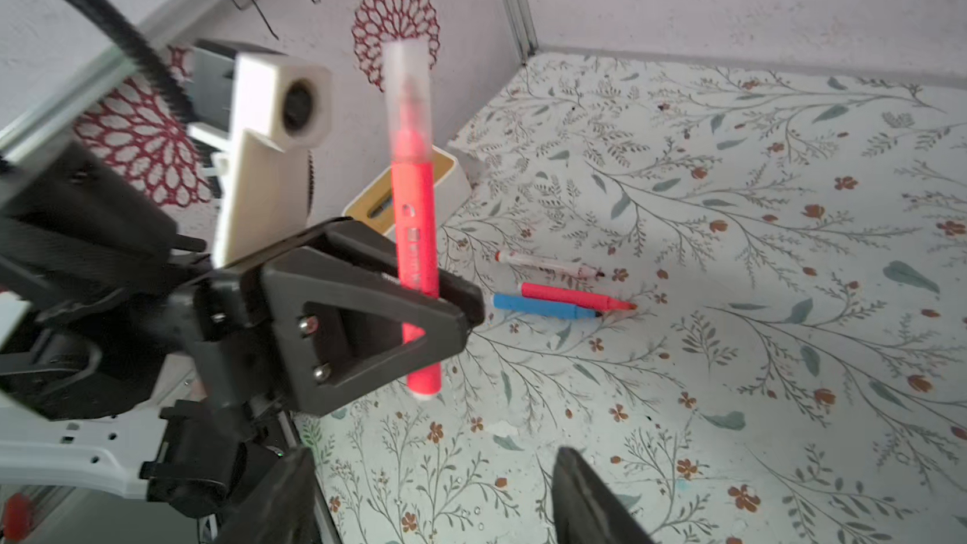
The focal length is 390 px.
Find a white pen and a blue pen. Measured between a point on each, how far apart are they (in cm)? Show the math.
White pen: pixel (582, 272), depth ≈ 42.6 cm
Blue pen: pixel (562, 310), depth ≈ 40.9 cm
Difference in the image plane ≈ 4.6 cm
Depth difference = 42.6 - 40.9 = 1.7 cm
Straight-line distance = sqrt(difference in the image plane^2 + depth difference^2) = sqrt(4.6^2 + 1.7^2) = 4.9 cm
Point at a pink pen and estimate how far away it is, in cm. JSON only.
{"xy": [403, 53], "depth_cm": 12.2}
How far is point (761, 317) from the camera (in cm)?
33.6
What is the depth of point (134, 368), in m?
0.222
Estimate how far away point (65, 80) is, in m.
0.456
